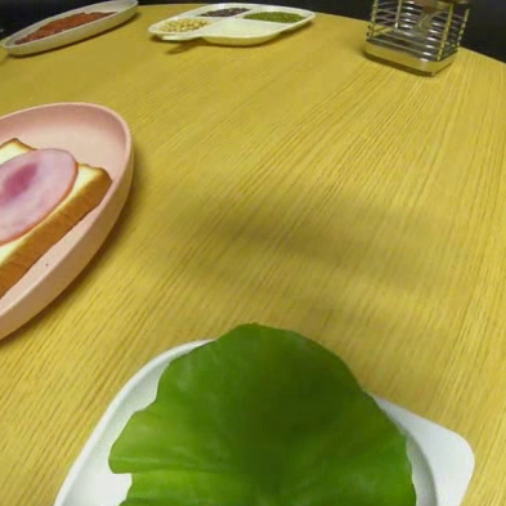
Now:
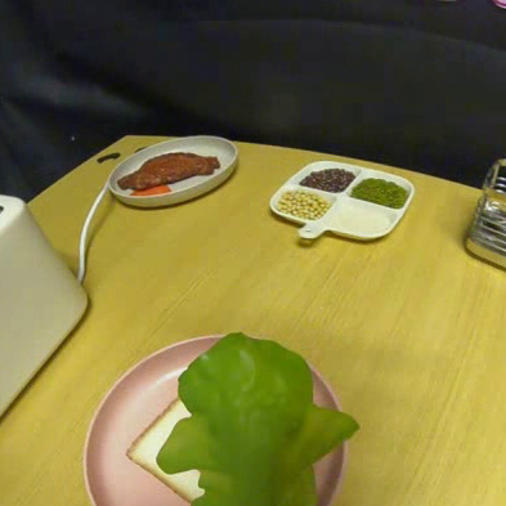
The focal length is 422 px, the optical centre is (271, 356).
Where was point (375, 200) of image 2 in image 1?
[265, 19]
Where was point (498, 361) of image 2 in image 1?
[385, 137]
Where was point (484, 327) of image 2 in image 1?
[371, 109]
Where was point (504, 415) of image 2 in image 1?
[387, 189]
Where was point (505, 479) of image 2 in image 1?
[386, 265]
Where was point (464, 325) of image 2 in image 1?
[342, 105]
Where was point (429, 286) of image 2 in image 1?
[306, 76]
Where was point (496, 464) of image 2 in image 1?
[371, 243]
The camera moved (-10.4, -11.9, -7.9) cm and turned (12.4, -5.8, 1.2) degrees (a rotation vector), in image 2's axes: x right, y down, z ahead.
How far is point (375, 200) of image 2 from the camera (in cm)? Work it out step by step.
Same point in image 1: (265, 19)
Lens distortion: too large to triangulate
Depth: about 46.7 cm
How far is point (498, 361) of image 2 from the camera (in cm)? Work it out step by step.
Same point in image 1: (385, 137)
Lens distortion: too large to triangulate
Depth: about 33.9 cm
